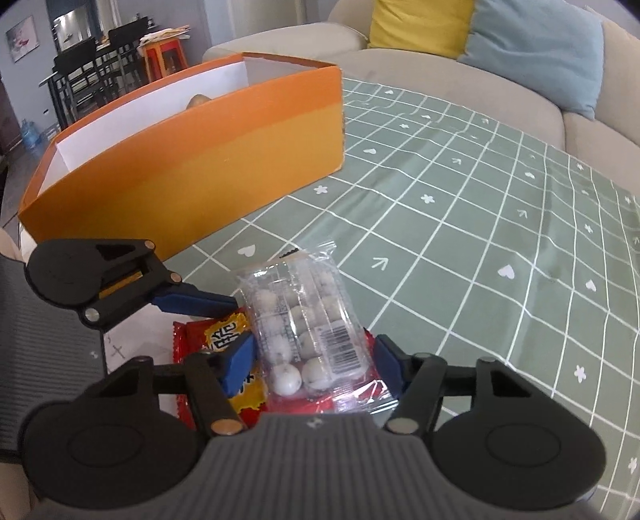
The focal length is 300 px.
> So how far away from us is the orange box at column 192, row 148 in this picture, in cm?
Around 19.8 cm
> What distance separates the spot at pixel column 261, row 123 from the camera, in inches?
Around 8.6 in
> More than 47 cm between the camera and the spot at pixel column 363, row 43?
Yes
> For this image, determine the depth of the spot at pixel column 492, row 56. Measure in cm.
Around 57.3 cm
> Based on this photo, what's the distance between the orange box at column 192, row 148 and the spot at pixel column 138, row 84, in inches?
Around 128.2 in
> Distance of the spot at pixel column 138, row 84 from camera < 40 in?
No
